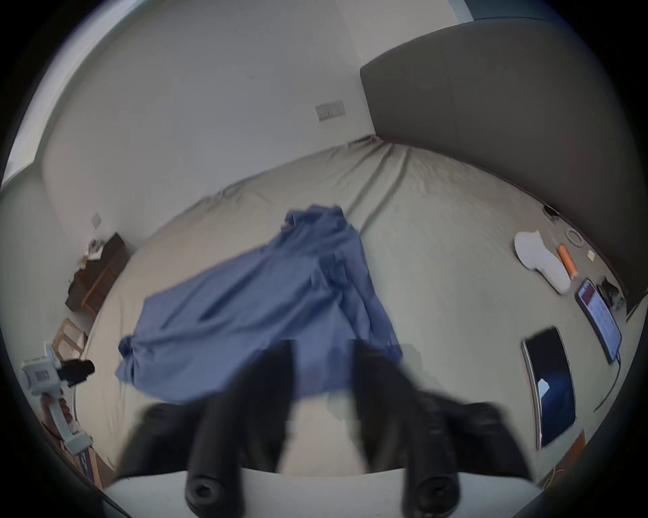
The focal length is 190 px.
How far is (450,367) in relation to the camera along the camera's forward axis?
0.527 ft

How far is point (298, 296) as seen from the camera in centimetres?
28.4

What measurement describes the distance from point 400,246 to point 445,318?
15.0 centimetres

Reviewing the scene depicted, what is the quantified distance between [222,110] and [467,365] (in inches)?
56.78

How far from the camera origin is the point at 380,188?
489 millimetres

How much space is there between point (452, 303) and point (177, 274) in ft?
2.25

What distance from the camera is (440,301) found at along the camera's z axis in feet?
0.73

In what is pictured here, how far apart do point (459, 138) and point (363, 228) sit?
52.0 centimetres

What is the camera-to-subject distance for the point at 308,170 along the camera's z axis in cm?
82.5

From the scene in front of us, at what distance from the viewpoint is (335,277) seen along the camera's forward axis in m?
0.28

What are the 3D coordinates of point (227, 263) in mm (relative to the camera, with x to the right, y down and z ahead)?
(-235, 11, 429)

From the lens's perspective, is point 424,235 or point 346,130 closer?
point 424,235

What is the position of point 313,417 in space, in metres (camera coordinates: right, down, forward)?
(-0.012, 0.173, 0.164)

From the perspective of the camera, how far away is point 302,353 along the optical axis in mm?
211

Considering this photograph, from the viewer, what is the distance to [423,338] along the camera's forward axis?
0.20 m

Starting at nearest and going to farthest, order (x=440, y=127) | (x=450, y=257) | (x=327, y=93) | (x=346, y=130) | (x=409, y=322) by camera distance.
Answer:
(x=409, y=322) → (x=450, y=257) → (x=440, y=127) → (x=327, y=93) → (x=346, y=130)

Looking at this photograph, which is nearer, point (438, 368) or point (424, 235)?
point (438, 368)

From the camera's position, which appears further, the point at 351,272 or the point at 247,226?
the point at 247,226

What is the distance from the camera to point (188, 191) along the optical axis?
1.07 meters

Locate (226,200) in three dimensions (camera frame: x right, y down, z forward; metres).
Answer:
(-0.507, -0.305, 0.884)

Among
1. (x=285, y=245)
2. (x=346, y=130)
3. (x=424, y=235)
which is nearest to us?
(x=424, y=235)

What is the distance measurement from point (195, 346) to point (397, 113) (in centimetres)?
114.3

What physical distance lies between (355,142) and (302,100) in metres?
0.43
